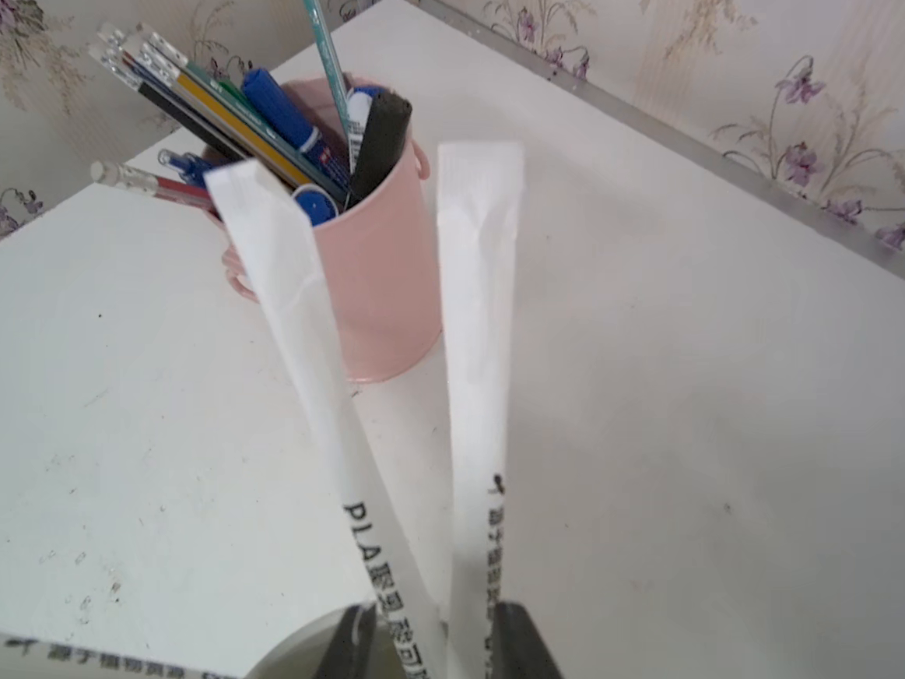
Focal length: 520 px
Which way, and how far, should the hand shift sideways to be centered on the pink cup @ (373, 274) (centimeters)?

2.3 cm left

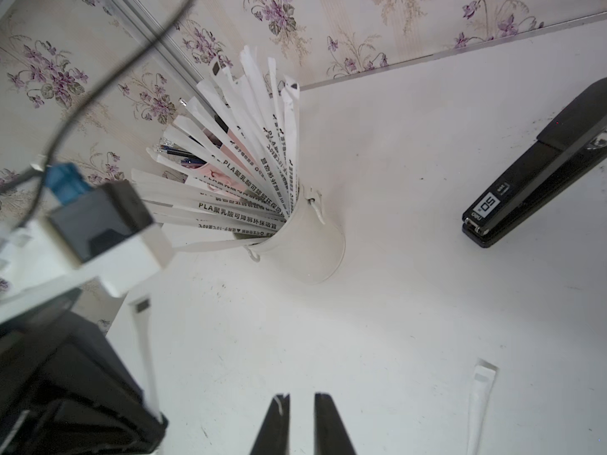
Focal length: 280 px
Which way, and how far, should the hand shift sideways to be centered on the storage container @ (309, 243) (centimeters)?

1.2 cm right

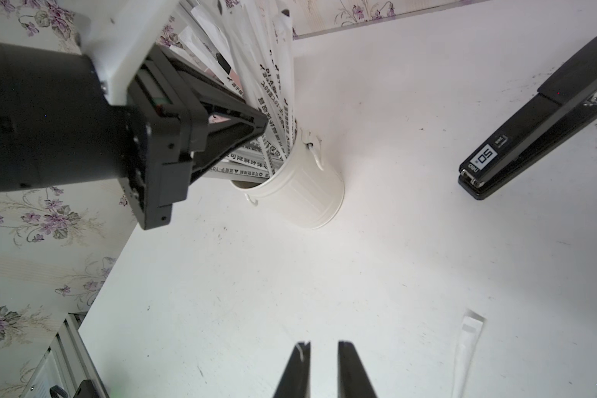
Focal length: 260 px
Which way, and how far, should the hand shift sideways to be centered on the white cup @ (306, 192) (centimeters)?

1.4 cm left

